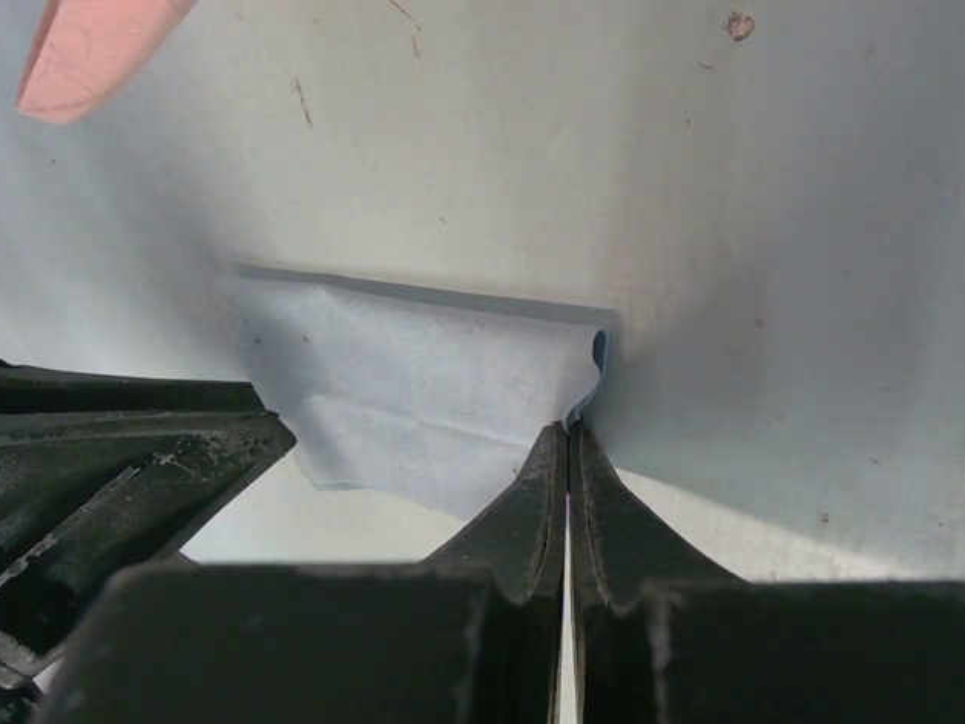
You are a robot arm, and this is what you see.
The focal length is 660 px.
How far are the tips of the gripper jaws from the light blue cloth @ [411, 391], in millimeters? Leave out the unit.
53
